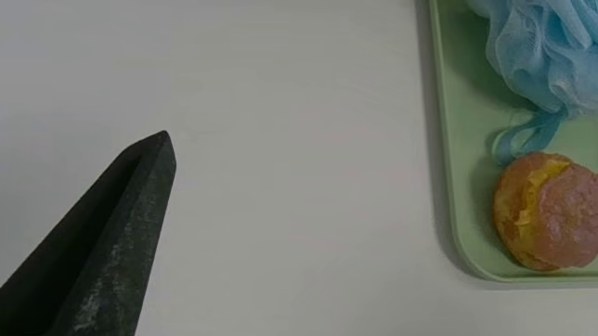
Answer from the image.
How far does the blue pouf at pixel (585,7) lie from the point of view of this shot? 33.2cm
How distant is the blue pouf at pixel (585,7) from the spot at (587,76)? 4.1cm
What's the depth of the spot at (327,223) in this frame? 35.7cm
Please report the distance between the lens and the spot at (595,180). 34.8cm
From the camera, how far is the spot at (162,80)? 36.0cm
